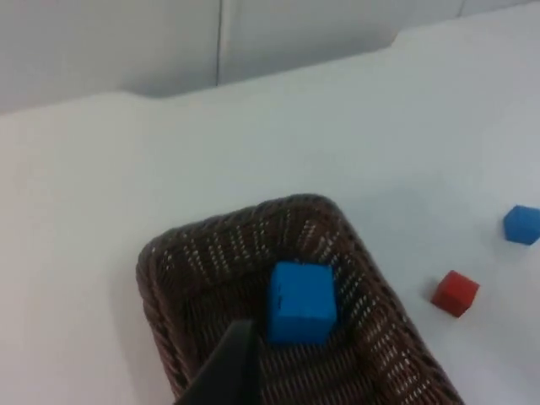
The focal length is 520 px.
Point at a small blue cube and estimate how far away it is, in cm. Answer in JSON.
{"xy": [302, 312], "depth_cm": 41.4}
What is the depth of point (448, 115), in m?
0.682
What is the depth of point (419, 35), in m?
0.780
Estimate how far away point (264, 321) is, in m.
0.465
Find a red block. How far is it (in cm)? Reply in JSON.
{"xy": [454, 295], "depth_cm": 48.6}
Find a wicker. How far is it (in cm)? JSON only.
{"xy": [203, 273], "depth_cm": 47.0}
